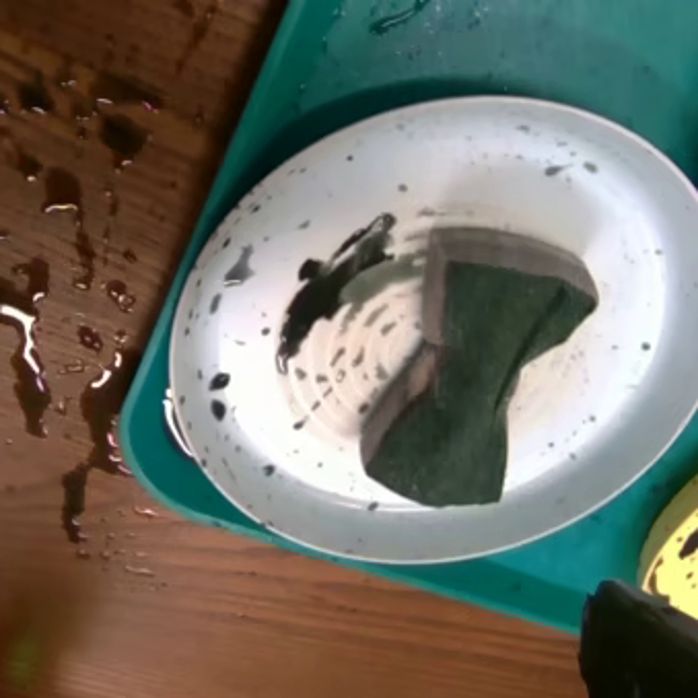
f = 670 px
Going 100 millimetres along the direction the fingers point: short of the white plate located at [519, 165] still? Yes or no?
Yes.
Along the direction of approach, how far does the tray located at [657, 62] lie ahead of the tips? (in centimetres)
14.1 centimetres.
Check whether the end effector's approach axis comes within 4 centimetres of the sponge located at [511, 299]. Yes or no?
No.
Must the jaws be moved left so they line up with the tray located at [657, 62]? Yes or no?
No.
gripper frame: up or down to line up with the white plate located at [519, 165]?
Up.
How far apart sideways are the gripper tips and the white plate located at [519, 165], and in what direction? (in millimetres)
82 millimetres right.
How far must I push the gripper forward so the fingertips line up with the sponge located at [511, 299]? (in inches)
4.7 inches.
